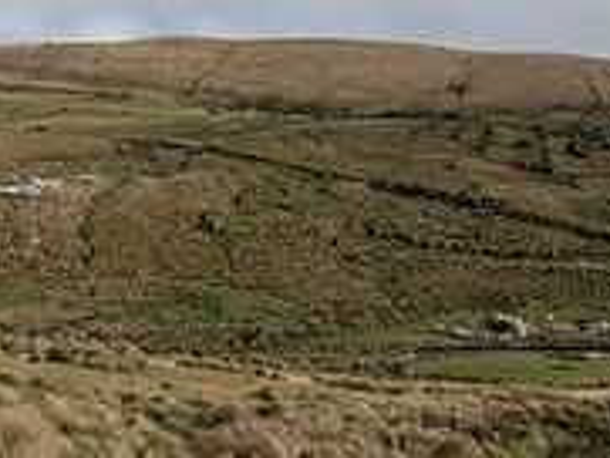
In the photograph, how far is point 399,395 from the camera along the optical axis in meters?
40.3

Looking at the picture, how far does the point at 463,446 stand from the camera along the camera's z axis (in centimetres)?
2879

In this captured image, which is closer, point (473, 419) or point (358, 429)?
point (358, 429)

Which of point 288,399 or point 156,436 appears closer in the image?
point 156,436

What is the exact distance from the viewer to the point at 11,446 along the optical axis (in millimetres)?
17210

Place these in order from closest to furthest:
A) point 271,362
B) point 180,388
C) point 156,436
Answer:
point 156,436 → point 180,388 → point 271,362

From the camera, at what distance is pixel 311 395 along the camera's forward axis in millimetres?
34981

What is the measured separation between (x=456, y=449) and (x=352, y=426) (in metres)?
2.19

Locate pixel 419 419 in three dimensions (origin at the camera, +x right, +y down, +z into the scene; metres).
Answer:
(2.51, 4.16, 31.81)

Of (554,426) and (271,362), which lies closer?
(554,426)

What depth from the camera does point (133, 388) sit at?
30.1 metres

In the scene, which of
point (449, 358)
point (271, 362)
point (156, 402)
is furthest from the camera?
point (449, 358)

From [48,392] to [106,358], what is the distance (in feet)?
40.3

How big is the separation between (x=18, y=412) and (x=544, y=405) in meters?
22.5

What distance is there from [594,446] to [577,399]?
1114cm

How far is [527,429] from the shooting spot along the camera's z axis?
33.5 m

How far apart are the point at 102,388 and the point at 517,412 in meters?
12.1

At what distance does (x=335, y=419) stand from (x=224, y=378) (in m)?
10.9

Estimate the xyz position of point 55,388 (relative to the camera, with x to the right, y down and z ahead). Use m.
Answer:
(-4.33, 2.78, 25.51)

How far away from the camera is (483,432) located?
31830 mm

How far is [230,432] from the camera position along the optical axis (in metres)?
23.9

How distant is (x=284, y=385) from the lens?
39161 millimetres

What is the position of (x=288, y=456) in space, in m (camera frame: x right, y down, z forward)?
(-0.26, 3.63, 23.32)
